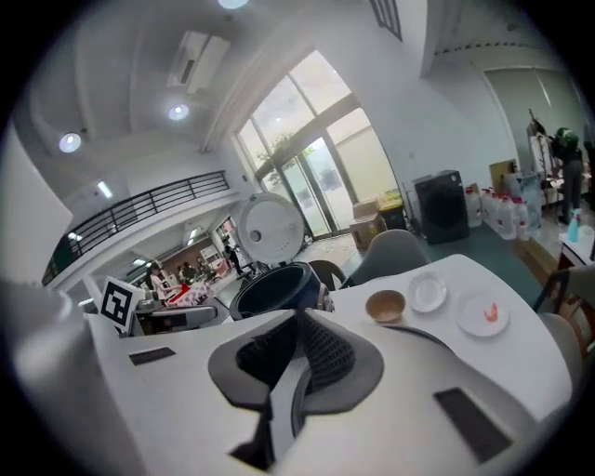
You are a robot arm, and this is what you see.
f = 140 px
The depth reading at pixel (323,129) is 9.2 ft.
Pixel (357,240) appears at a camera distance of 8.7 ft.
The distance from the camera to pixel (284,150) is 11.9 ft.
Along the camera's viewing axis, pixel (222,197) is 15.9 ft out.
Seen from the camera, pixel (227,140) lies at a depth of 14.2 ft.
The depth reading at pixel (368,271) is 2.9 ft.
